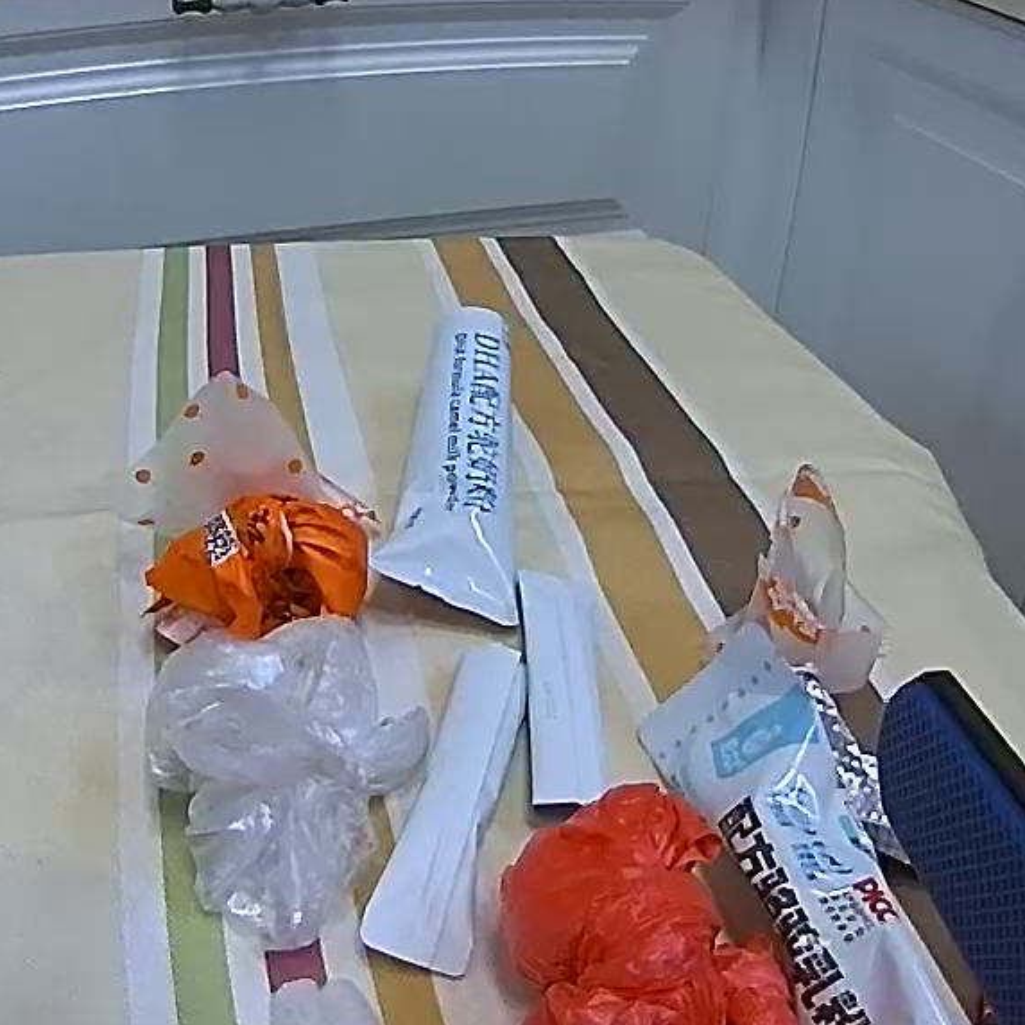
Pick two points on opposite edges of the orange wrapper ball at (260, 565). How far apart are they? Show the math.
True size: about 5.8 cm
Edge pixels: (152, 589), (365, 542)
Size in the image = sqrt((365 - 152)^2 + (589 - 542)^2) = 218 px
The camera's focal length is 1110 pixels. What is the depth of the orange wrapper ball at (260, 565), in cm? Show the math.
Distance = focal length * true size / size in the image = 1110 * 5.8 / 218 = 29.5 cm
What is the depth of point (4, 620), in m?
0.293
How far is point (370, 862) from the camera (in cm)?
23.0
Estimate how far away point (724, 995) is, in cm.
17.2
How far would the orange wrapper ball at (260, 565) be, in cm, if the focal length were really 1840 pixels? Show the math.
Distance = focal length * true size / size in the image = 1840 * 5.8 / 218 = 49.0 cm
